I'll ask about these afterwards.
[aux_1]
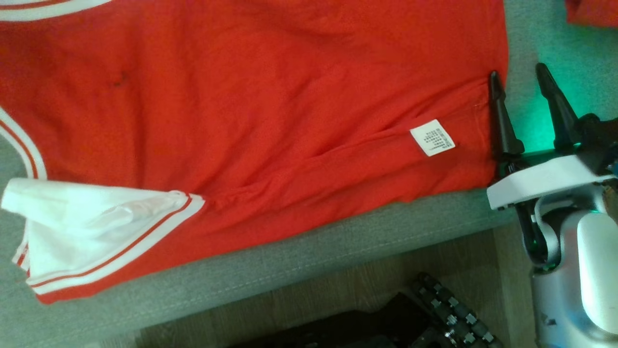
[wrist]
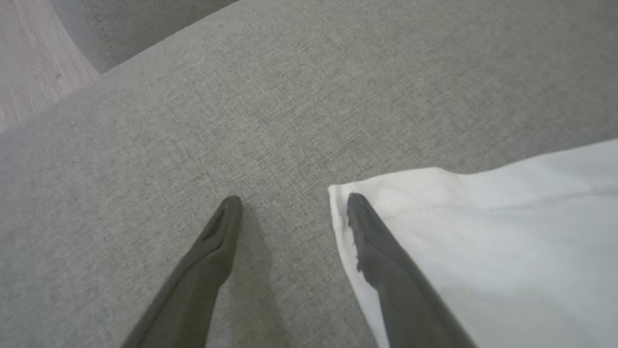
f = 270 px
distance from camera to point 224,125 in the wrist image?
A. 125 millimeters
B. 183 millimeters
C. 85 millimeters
A

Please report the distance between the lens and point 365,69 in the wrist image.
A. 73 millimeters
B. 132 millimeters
B

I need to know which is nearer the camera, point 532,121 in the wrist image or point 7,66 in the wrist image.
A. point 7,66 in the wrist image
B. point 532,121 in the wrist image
B

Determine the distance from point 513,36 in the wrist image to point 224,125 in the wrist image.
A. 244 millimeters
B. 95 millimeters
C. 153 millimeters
C

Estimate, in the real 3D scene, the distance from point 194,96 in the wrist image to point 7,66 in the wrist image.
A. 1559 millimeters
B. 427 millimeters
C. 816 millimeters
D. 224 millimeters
C

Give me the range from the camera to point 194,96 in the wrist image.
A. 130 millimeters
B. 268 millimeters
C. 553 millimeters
A

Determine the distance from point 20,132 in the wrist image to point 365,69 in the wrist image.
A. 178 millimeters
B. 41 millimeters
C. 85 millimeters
A

